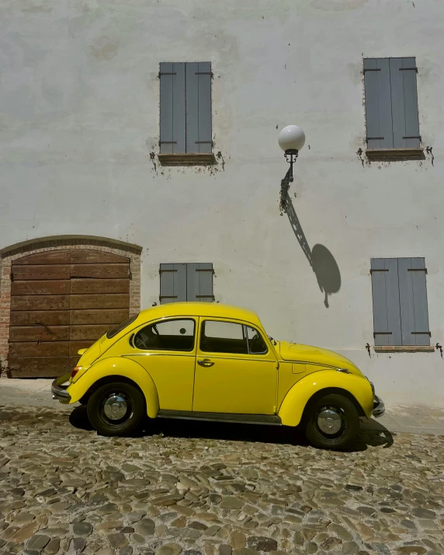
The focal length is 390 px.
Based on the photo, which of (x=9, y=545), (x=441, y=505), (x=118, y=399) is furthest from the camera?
(x=118, y=399)

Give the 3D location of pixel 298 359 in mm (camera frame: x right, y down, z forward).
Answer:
(918, 984, 4742)

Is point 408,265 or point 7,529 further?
point 408,265

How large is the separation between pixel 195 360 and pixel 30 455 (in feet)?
6.50

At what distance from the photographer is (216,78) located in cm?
768

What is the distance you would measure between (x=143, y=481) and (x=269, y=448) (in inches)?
63.6

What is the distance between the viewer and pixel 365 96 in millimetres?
7578

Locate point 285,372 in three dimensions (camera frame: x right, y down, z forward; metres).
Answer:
(0.75, 1.12, 4.67)

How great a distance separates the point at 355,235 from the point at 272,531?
18.2 feet

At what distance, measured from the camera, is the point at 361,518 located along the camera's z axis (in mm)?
3221

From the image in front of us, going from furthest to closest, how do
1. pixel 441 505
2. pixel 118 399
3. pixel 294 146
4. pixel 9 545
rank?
pixel 294 146
pixel 118 399
pixel 441 505
pixel 9 545

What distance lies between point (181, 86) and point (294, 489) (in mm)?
7070

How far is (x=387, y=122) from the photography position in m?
7.54

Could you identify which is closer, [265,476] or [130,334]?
[265,476]

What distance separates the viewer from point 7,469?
3781 mm

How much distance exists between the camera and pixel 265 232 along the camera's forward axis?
7441mm

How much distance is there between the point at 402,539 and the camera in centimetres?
296

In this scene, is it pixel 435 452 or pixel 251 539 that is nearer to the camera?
pixel 251 539

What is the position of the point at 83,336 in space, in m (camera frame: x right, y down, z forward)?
(-2.63, 1.13, 7.50)

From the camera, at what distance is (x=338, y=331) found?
23.9 ft

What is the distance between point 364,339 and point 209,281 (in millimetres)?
3025

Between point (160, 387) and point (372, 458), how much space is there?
8.42 feet

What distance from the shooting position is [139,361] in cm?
473
